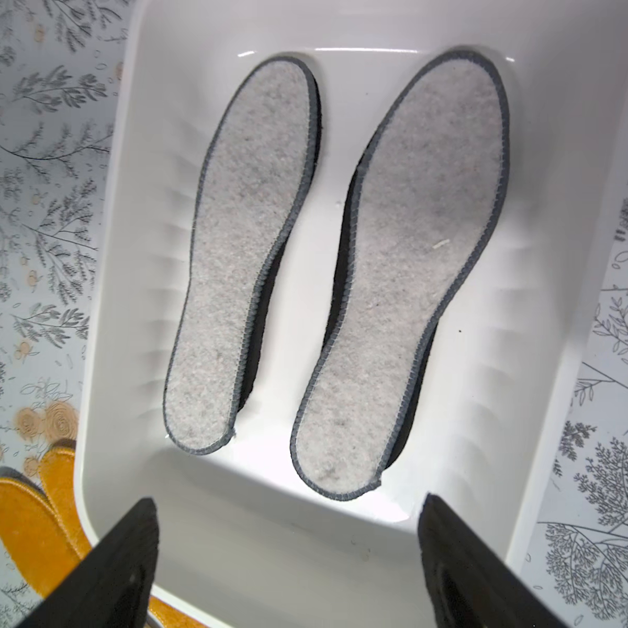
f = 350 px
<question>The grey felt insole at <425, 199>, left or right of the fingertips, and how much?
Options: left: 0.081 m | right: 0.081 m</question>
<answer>right: 0.081 m</answer>
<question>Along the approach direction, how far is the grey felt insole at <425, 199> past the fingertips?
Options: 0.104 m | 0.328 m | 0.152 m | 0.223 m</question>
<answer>0.152 m</answer>
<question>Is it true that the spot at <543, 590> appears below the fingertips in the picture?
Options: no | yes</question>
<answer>yes</answer>
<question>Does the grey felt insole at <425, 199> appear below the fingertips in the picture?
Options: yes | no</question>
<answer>no</answer>
